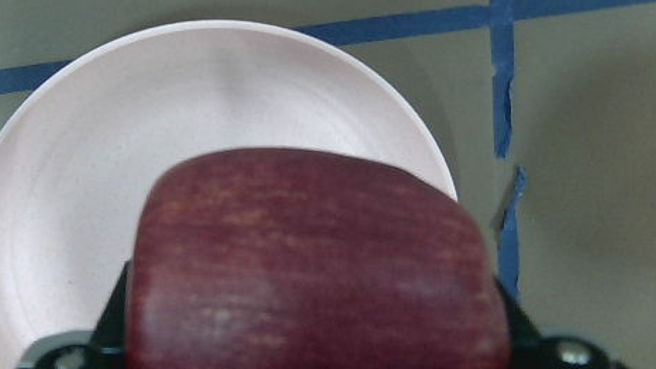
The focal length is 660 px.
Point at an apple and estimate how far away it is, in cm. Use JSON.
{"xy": [317, 319], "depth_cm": 10.7}
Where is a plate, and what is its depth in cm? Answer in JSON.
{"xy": [164, 96], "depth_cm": 26.6}
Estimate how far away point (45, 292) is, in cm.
27.8
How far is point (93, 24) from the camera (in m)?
0.264
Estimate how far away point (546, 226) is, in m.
0.299
